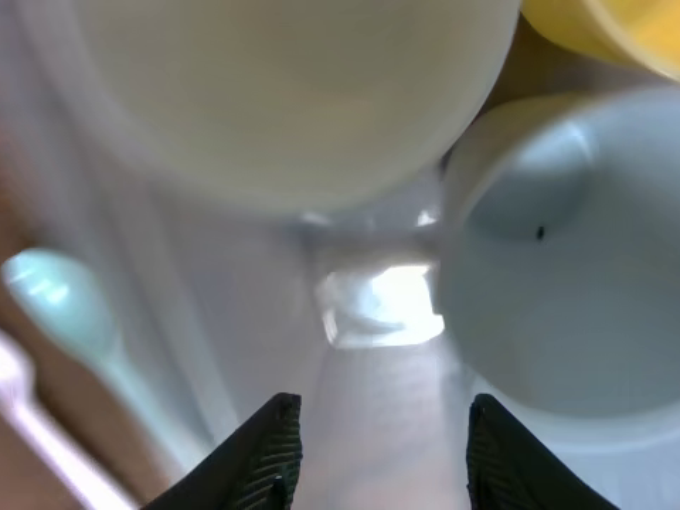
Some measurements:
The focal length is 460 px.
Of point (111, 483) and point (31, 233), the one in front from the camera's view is point (31, 233).
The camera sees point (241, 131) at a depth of 17.4 cm.
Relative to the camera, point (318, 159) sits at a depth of 17.5 cm.
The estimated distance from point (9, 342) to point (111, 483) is 9.5 cm.
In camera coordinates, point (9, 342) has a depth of 22.5 cm.
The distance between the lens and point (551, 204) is 16.7 cm.
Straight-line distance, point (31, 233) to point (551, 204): 21.0 cm.
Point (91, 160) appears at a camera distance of 18.5 cm.
